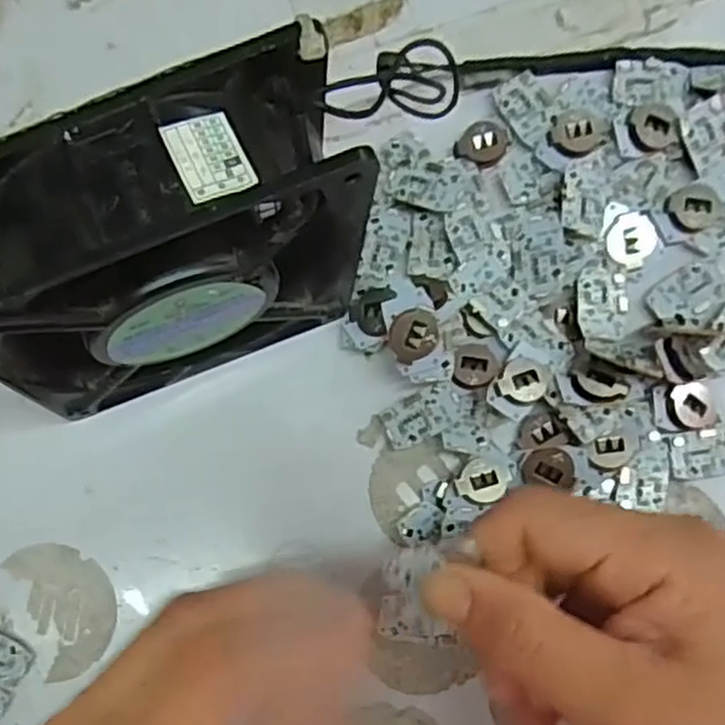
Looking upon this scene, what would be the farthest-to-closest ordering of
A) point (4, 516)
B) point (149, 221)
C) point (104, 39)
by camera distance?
point (104, 39) → point (4, 516) → point (149, 221)

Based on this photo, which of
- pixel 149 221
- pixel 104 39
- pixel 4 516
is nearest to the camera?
pixel 149 221

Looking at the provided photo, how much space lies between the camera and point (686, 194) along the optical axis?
1.019ft

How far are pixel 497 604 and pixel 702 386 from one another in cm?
14.4

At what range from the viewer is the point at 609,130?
31.8cm

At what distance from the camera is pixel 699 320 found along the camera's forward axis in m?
0.304

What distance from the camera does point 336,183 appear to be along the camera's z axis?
7.41 inches

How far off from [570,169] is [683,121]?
0.045 metres

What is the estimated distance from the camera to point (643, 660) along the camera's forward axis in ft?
0.612

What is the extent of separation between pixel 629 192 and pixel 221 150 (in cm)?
18.7

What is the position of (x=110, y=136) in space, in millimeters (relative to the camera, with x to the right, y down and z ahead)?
(-62, -53, 179)

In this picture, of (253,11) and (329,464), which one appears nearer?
(329,464)

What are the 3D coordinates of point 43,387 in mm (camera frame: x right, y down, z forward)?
(-113, 9, 239)

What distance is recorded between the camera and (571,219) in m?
0.299

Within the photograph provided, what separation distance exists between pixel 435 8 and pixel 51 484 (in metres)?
0.250

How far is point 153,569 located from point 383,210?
0.171 m

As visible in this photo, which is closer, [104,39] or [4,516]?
[4,516]

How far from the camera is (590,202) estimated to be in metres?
0.305

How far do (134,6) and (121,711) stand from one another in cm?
29.0

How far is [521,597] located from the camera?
197 millimetres

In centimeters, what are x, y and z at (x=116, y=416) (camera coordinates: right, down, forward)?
(-10.0, 2.2, 27.7)

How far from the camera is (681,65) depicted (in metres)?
0.330

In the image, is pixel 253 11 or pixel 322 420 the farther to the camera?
pixel 253 11
